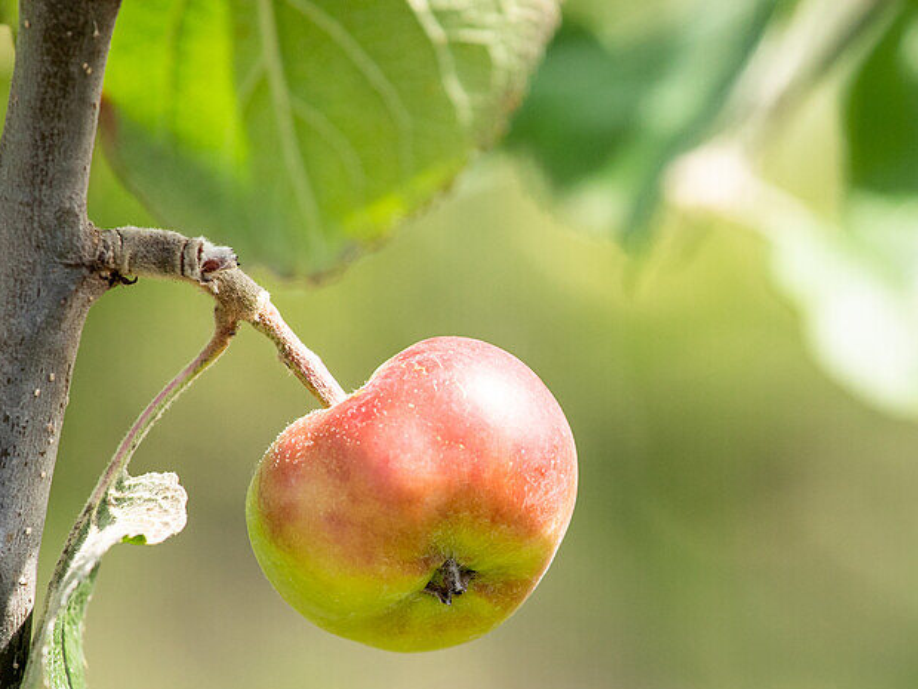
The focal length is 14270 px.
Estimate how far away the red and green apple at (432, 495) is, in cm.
214.1
